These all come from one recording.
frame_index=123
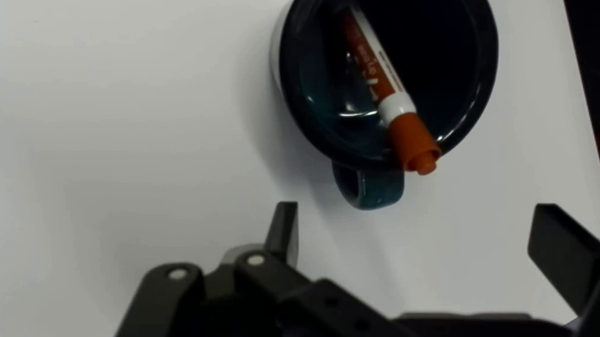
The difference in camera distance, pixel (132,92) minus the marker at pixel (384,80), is 59 millimeters.
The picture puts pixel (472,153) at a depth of 309 millimeters.
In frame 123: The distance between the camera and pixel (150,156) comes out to 276 millimeters.
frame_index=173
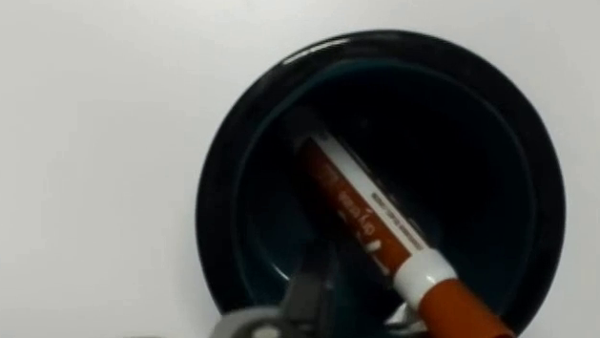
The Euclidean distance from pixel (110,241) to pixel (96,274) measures 13 millimeters.
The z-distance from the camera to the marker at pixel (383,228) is 200 millimeters.
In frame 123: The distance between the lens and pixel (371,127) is 242 millimeters.
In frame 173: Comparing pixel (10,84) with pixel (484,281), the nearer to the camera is pixel (484,281).
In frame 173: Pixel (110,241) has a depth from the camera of 270 millimeters.
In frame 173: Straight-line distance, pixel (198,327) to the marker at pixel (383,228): 105 millimeters.
